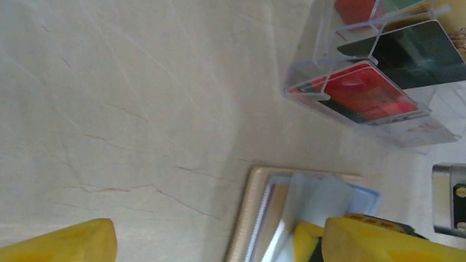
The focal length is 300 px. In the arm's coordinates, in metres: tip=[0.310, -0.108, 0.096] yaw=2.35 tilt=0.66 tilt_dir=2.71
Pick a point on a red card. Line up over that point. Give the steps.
Red card: pixel (370, 93)
Spot straight below the gripper: (126, 160)
Gap right in the picture ≈ 0.150 m
Gap up in the picture ≈ 0.026 m
Picture right, in the arm's axes = (cos(yaw), sin(yaw)) = (cos(2.35), sin(2.35)) = (-0.703, 0.711)
Picture up, in the arm's axes = (-sin(yaw), cos(yaw)) = (-0.711, -0.703)
Move = gap right × picture right + gap up × picture up = 0.150 × (-0.703, 0.711) + 0.026 × (-0.711, -0.703) = (-0.124, 0.088) m
Target = tip + move = (0.310, -0.108) + (-0.124, 0.088) = (0.186, -0.020) m
Distance to move = √((-0.124)² + 0.088²) = 0.152 m
Lined up already (within 0.02 m)? 0.152 ≥ 0.02, so no
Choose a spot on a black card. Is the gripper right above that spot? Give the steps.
Black card: pixel (420, 51)
Spot straight below the gripper: (126, 160)
Gap right in the picture ≈ 0.157 m
Gap up in the picture ≈ 0.053 m
Picture right, in the arm's axes = (cos(yaw), sin(yaw)) = (cos(2.35), sin(2.35)) = (-0.703, 0.711)
Picture up, in the arm's axes = (-sin(yaw), cos(yaw)) = (-0.711, -0.703)
Move = gap right × picture right + gap up × picture up = 0.157 × (-0.703, 0.711) + 0.053 × (-0.711, -0.703) = (-0.148, 0.074) m
Target = tip + move = (0.310, -0.108) + (-0.148, 0.074) = (0.162, -0.034) m
Distance to move = √((-0.148)² + 0.074²) = 0.165 m
Lined up (within 0.02 m)? 0.165 ≥ 0.02, so no
